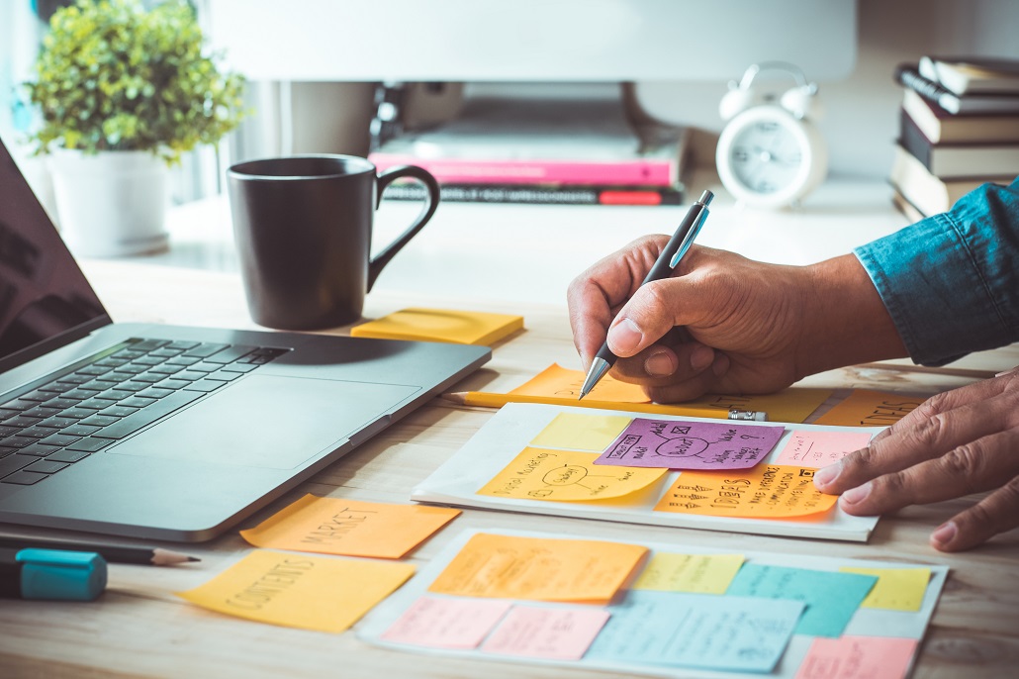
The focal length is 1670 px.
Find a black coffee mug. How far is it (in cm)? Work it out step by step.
Pixel: (314, 235)
Endpoints: (250, 314), (373, 165)
Span in the image = √((373 − 250)² + (314 − 165)²) = 193 px
Physical span ≈ 11.7 cm
Distance = focal length × physical span ÷ span in the image = 1670 × 11.7 ÷ 193 = 101.2 cm
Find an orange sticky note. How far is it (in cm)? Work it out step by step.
Pixel: (300, 588)
Endpoints: (177, 595), (412, 574)
Span in the image = √((412 − 177)² + (595 − 574)²) = 236 px
Physical span ≈ 9.6 cm
Distance = focal length × physical span ÷ span in the image = 1670 × 9.6 ÷ 236 = 67.9 cm
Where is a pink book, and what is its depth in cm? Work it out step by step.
Pixel: (539, 170)
Endpoints: (368, 158), (677, 173)
Span in the image = √((677 − 368)² + (173 − 158)²) = 309 px
Physical span ≈ 27.0 cm
Distance = focal length × physical span ÷ span in the image = 1670 × 27.0 ÷ 309 = 145.9 cm
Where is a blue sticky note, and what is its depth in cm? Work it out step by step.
Pixel: (696, 630)
Endpoints: (599, 634), (793, 629)
Span in the image = √((793 − 599)² + (634 − 629)²) = 194 px
Physical span ≈ 7.6 cm
Distance = focal length × physical span ÷ span in the image = 1670 × 7.6 ÷ 194 = 65.4 cm
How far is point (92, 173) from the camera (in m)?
1.252
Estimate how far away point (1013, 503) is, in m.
0.711
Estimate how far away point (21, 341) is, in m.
0.892
